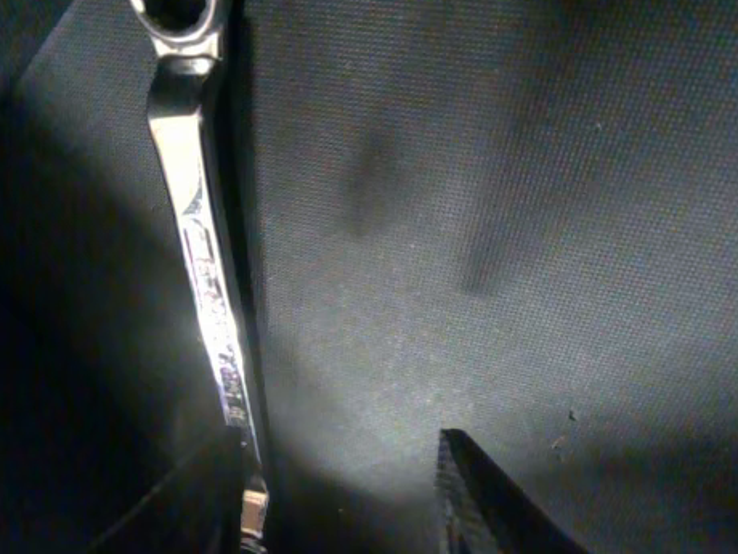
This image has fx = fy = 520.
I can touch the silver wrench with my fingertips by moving 2.9cm left, 7.5cm up and 3.5cm forward.
